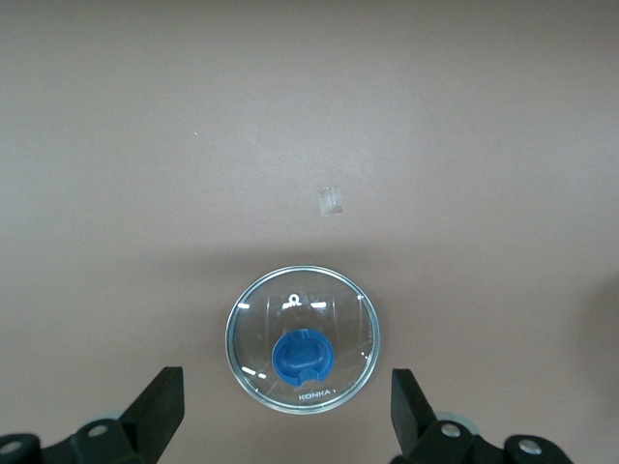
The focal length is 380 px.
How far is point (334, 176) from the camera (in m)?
0.41
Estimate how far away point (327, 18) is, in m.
0.39
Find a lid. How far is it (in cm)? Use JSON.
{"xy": [304, 337], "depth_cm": 37.0}
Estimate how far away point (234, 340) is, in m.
0.42
